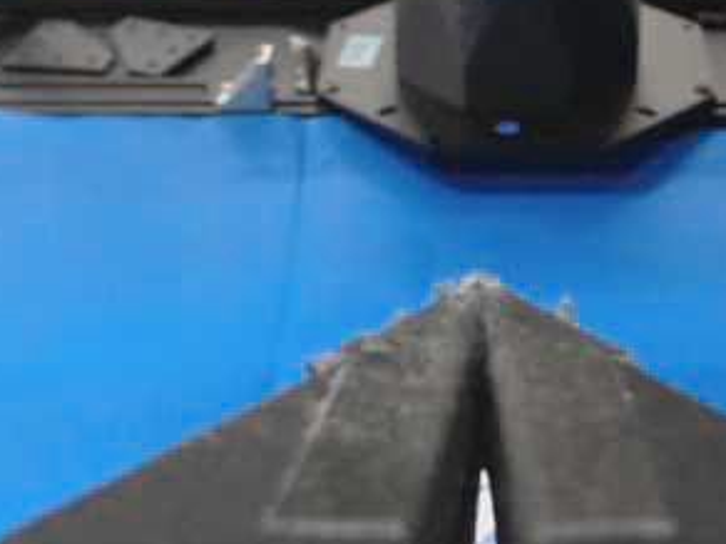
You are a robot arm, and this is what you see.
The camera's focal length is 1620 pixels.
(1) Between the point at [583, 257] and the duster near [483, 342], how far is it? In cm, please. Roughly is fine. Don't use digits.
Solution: Not in the image.
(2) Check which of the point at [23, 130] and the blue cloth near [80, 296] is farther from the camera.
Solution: The point at [23, 130].
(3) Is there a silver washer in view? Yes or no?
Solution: No.
